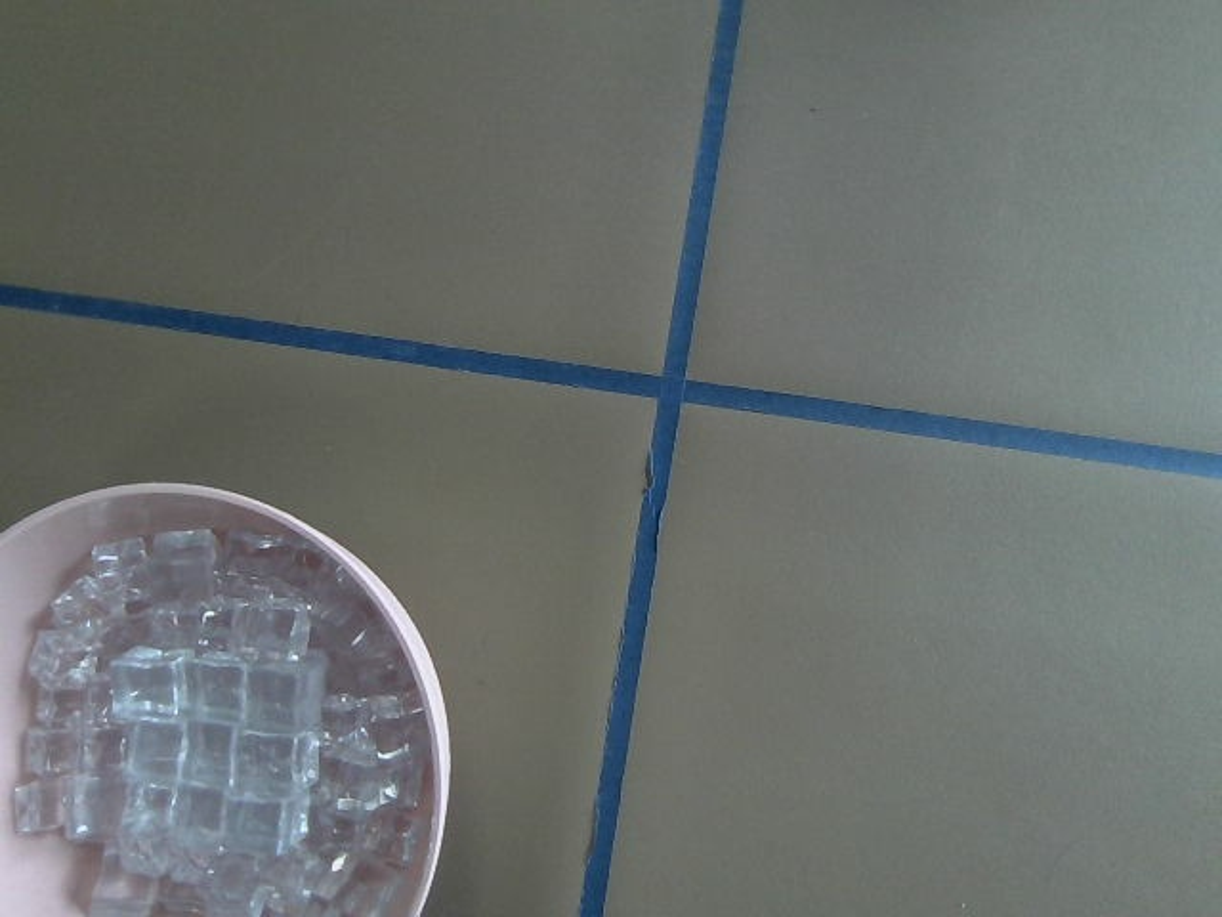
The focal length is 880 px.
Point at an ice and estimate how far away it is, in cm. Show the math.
Location: (35, 801)
Opposite edges: (39, 780), (39, 830)
Apparent span = 830 − 780 = 50 px
Real span ≈ 1.9 cm
Depth = focal length × real span ÷ apparent span = 880 × 1.9 ÷ 50 = 33.4 cm
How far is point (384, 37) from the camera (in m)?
0.411
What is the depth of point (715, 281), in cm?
39.2
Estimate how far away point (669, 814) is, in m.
0.378
